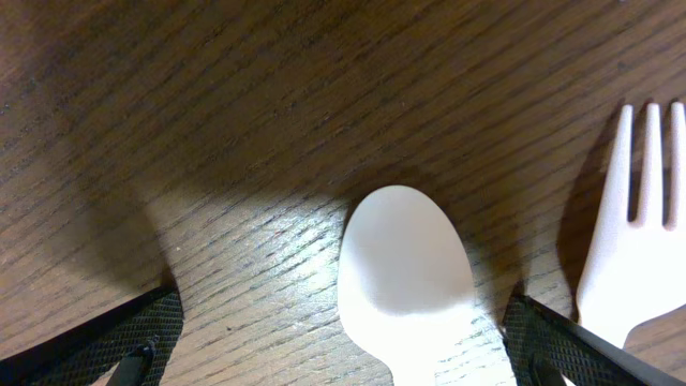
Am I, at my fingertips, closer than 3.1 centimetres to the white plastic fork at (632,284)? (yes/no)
No
